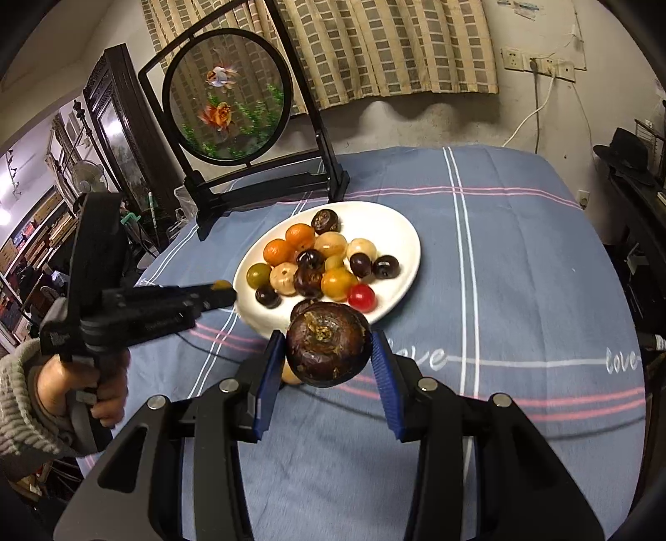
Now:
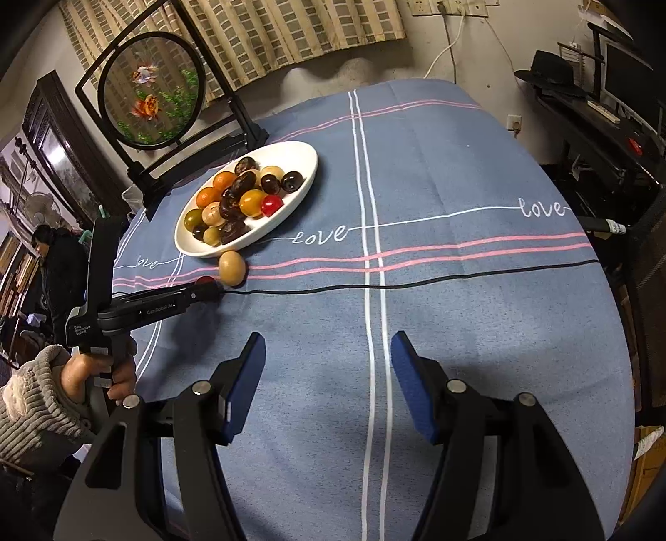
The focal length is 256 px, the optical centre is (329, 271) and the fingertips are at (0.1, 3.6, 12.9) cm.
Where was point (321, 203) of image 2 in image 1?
[417, 306]
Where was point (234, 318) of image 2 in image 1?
[301, 424]
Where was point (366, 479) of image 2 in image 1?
out of view
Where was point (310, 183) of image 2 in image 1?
[409, 279]
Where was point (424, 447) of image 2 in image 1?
out of view
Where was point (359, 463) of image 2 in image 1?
out of view
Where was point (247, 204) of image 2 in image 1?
[331, 286]
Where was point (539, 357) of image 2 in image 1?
out of view
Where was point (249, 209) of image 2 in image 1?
[332, 291]
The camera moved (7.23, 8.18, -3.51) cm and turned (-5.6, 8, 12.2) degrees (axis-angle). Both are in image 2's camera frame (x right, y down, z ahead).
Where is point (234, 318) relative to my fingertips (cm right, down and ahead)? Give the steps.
Match in image 1: (301, 424)
Lens distortion: too large to triangulate
Depth ≈ 26.3 cm
Right of the camera ≈ -10.4 cm
Down from the camera ≈ 5.1 cm
From the fingertips = (right, down, depth) - fingertips = (-10.4, 5.1, 26.3) - (0.1, 3.6, 12.9) = (-10.5, 1.5, 13.4) cm
If I closed now, would that point be between the fingertips? no
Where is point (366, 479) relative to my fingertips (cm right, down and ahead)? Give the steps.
Match in image 1: out of view, so can't triangulate
Depth ≈ 13.2 cm
Right of the camera ≈ 2.5 cm
Down from the camera ≈ 14.3 cm
From the fingertips = (right, down, depth) - fingertips = (2.5, 14.3, 13.2) - (0.1, 3.6, 12.9) = (2.4, 10.7, 0.3) cm
If I closed now, would that point be between the fingertips? no
